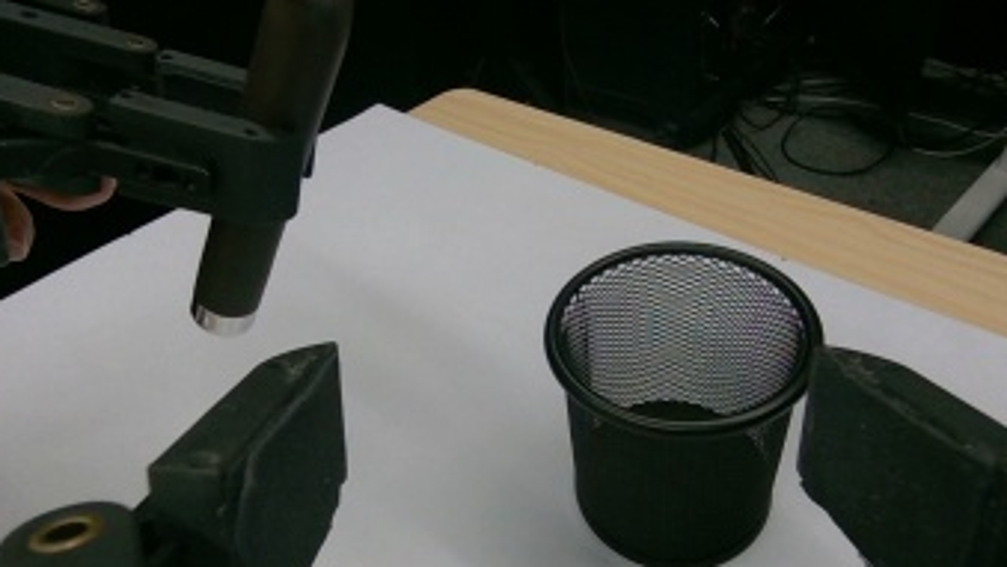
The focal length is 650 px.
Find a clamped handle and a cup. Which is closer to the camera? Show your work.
Clamped handle: pixel (304, 25), depth ~ 13.4 cm
Cup: pixel (684, 330), depth ~ 26.1 cm
Depths: 13.4 < 26.1
Closer to the camera: clamped handle
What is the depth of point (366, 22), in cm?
132.3
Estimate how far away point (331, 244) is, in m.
0.446
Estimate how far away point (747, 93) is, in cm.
170.9
